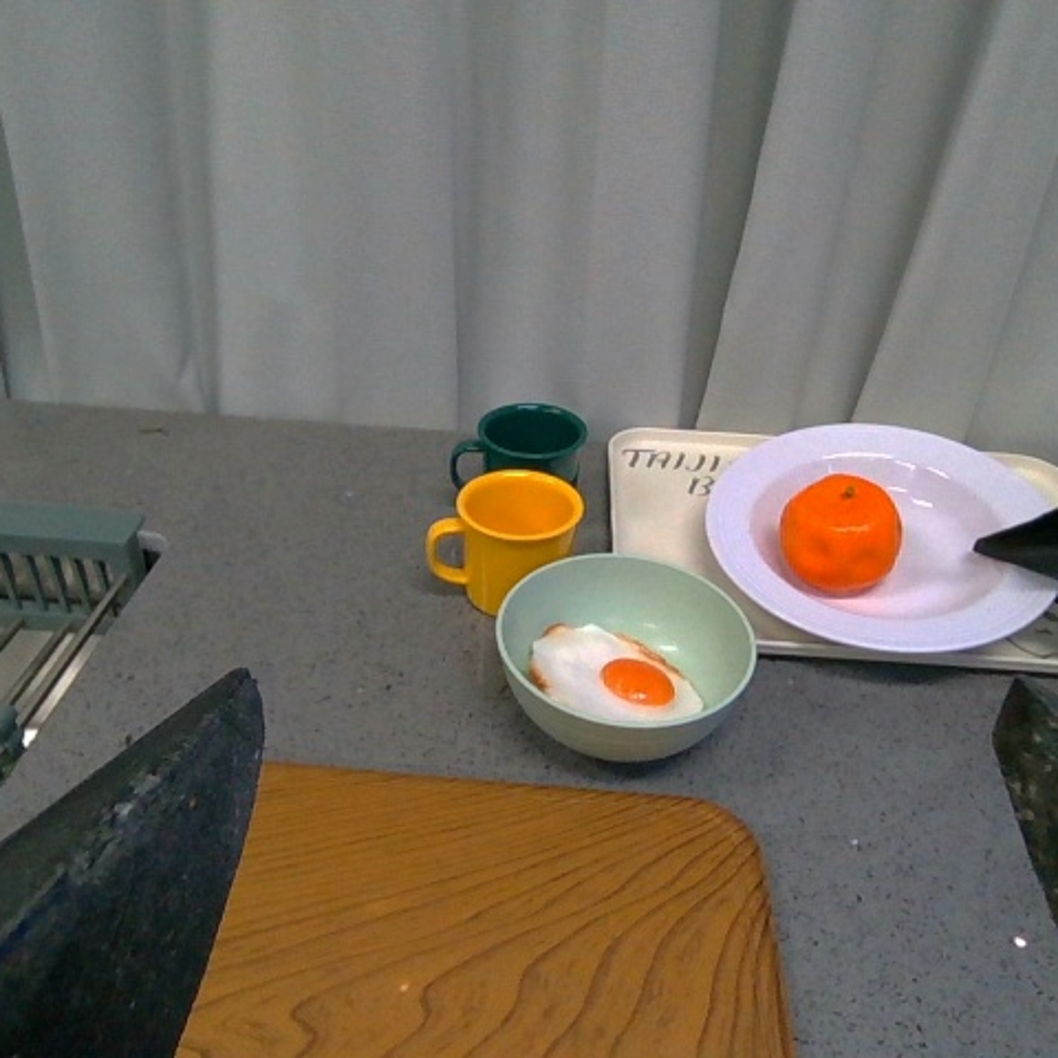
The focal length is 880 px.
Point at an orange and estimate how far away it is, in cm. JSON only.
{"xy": [838, 530], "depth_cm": 54.9}
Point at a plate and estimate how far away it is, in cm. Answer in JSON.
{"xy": [946, 596], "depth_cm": 57.7}
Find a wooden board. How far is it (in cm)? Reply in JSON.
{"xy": [413, 915], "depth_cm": 36.0}
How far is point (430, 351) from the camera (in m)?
0.713
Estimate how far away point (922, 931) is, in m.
0.380
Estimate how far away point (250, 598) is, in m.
0.553
